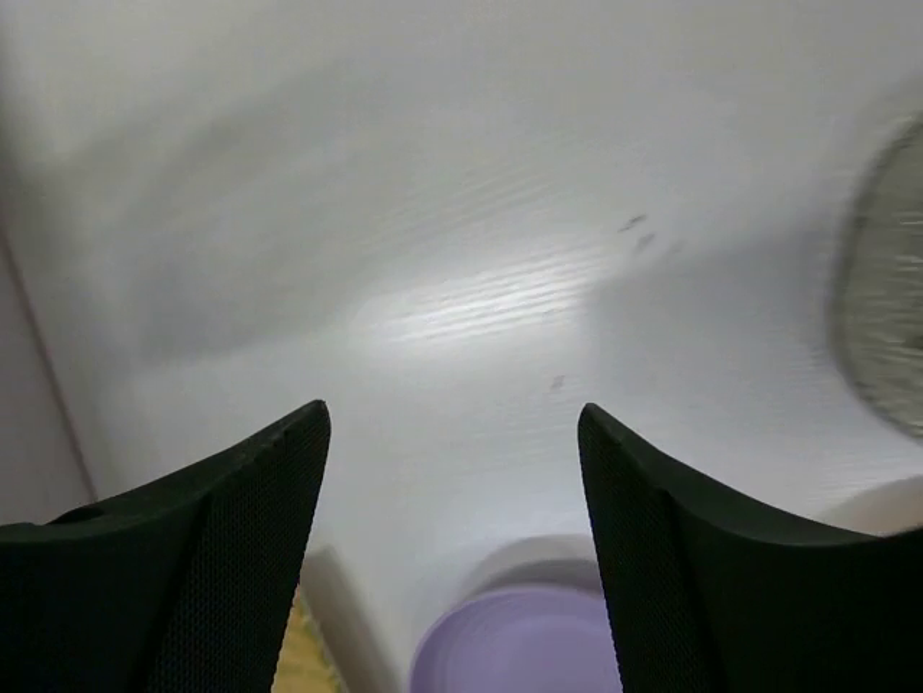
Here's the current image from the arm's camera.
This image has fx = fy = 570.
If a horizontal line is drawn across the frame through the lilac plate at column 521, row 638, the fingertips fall above it.
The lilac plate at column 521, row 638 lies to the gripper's right.
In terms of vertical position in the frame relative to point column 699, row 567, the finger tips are further up.
